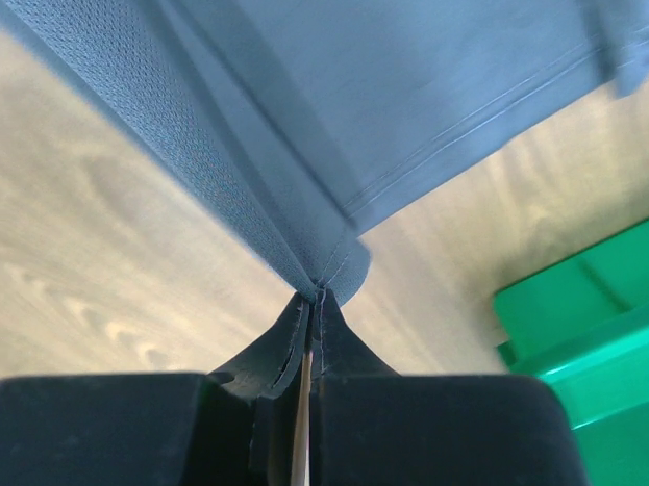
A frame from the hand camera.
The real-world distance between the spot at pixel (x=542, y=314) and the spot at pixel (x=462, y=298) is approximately 42mm.
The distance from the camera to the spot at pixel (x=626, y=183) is 197mm.
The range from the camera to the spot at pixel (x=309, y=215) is 158mm.
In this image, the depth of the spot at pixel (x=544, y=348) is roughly 195mm.
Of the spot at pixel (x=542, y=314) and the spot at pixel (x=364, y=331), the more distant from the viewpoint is the spot at pixel (x=364, y=331).
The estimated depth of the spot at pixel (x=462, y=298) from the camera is 234mm.
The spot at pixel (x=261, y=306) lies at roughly 218mm from the camera.
